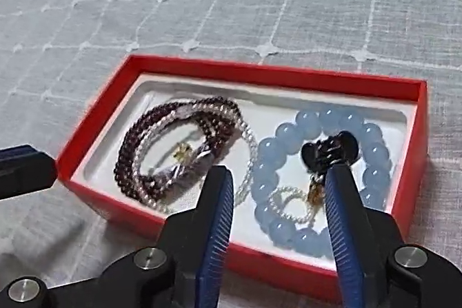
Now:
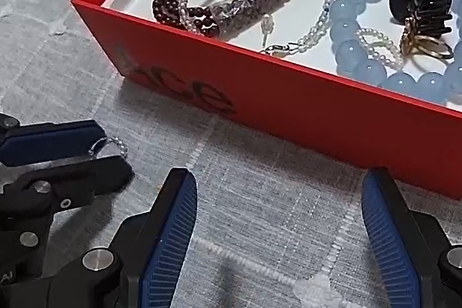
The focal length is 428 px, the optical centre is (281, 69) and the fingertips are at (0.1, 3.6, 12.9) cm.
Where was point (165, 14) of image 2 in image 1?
[125, 179]
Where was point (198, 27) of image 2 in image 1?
[149, 193]
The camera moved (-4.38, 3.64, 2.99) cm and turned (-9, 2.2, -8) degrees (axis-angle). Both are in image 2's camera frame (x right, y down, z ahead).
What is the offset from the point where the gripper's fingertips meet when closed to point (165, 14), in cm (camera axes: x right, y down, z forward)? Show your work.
In image 1: (125, 179)
Lens distortion: too large to triangulate
Estimated depth ≈ 18.2 cm
Right of the camera ≈ -5.1 cm
Down from the camera ≈ -2.5 cm
Offset = (right, down, depth) - fingertips = (-5.1, -2.5, 18.2) - (0.1, 3.6, 12.9) = (-5.2, -6.1, 5.3) cm
Between the fingers? no
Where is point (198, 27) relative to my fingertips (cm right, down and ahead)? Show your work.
In image 1: (149, 193)
Lens distortion: too large to triangulate
Estimated depth ≈ 16.8 cm
Right of the camera = (x - centre x) × depth / focal length = (198 - 281) × 16.8 / 428 = -3.3 cm
Down from the camera = (y - centre y) × depth / focal length = (27 - 69) × 16.8 / 428 = -1.6 cm
Offset = (right, down, depth) - fingertips = (-3.3, -1.6, 16.8) - (0.1, 3.6, 12.9) = (-3.4, -5.2, 3.9) cm
Between the fingers? no
